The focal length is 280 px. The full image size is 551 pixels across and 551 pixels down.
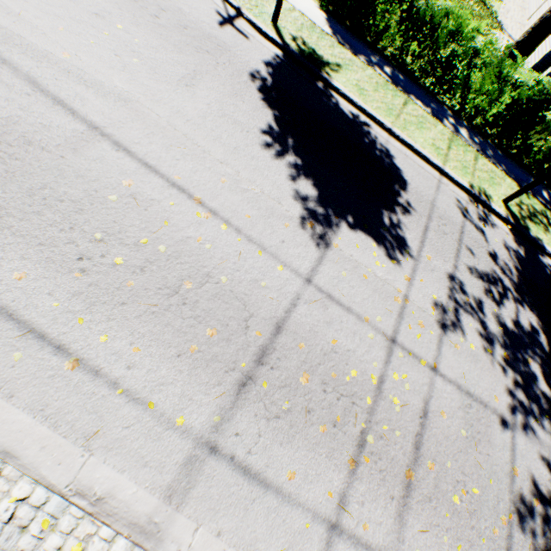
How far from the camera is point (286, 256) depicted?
4629 mm

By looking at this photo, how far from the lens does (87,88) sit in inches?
181

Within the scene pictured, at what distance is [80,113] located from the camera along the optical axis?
14.3ft

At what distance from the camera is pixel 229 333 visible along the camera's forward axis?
380cm

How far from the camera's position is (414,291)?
5.36 meters

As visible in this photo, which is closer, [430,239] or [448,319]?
[448,319]

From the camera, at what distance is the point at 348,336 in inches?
174

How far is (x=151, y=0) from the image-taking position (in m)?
6.05

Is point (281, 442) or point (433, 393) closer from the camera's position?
point (281, 442)

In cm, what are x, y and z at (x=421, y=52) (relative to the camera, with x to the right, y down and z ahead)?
(439, -673, 830)

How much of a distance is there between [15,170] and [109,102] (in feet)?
6.22

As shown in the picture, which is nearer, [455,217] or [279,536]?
[279,536]

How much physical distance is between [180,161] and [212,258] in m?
1.87

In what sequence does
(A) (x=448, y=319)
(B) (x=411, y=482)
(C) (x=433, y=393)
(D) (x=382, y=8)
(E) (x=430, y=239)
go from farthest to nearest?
1. (D) (x=382, y=8)
2. (E) (x=430, y=239)
3. (A) (x=448, y=319)
4. (C) (x=433, y=393)
5. (B) (x=411, y=482)

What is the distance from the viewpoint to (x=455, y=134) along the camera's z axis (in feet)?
27.7

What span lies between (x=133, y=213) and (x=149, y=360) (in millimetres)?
2101

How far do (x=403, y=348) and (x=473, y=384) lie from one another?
1.57 meters

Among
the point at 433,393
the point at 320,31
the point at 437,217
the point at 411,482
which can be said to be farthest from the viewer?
the point at 320,31

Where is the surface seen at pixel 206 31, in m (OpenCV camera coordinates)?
(-1.60, -5.62, 6.35)

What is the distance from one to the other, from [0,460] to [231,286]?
291 cm

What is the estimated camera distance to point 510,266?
6.86 m

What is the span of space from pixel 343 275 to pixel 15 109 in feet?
18.4

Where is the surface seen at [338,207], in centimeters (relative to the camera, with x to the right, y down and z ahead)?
(127, -138, 555)
